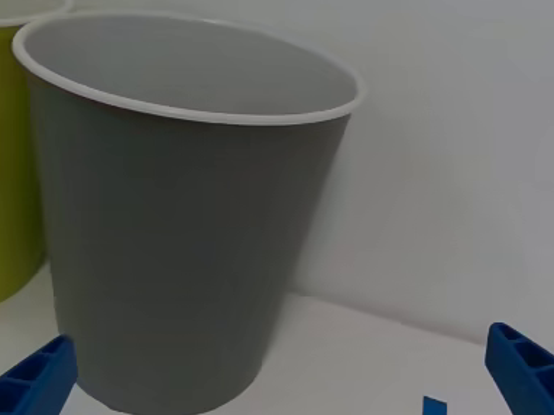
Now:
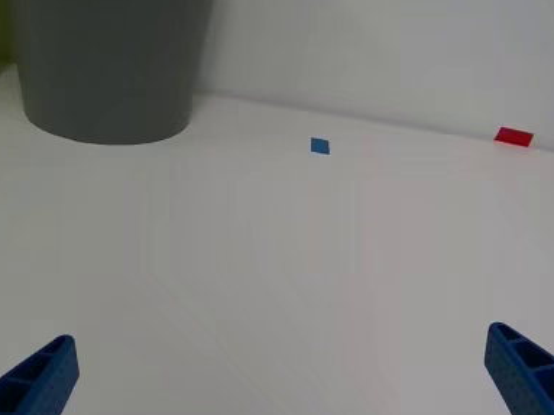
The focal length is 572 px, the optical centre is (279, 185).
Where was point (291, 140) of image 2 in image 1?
[395, 402]
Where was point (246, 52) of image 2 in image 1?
[349, 253]
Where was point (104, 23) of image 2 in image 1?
[152, 295]
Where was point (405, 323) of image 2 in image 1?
out of view
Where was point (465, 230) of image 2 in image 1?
out of view
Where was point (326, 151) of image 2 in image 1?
out of view
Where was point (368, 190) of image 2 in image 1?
out of view
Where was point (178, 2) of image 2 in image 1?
[255, 266]
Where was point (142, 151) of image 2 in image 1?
out of view
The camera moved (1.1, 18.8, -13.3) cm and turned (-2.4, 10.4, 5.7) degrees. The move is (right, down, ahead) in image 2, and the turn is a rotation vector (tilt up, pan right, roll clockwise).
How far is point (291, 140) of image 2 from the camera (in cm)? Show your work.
Match in image 1: (395, 402)
Lens distortion: small
With the camera's turn undone = (395, 402) rotated by (2.4, -10.4, -5.7) degrees = (308, 363)
Parallax in y = 363 − 140 = 223 px
Pixels from centre = 363 − 185 = 178 px
Depth = (focal length × move down − pixels from centre × move ahead) / parallax = (572 × 18.8 − 178 × (-13.3)) / 223 = (10753.6 − (-2367.4)) / 223 = 13121 / 223 = 58.8 cm
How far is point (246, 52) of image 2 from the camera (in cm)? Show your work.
Match in image 1: (349, 253)
Lens distortion: small
With the camera's turn undone = (349, 253) rotated by (2.4, -10.4, -5.7) degrees = (250, 226)
Parallax in y = 226 − 52 = 174 px
Pixels from centre = 226 − 185 = 41 px
Depth = (focal length × move down − pixels from centre × move ahead) / parallax = (572 × 18.8 − 41 × (-13.3)) / 174 = (10753.6 − (-545.3)) / 174 = 11298.9 / 174 = 64.9 cm
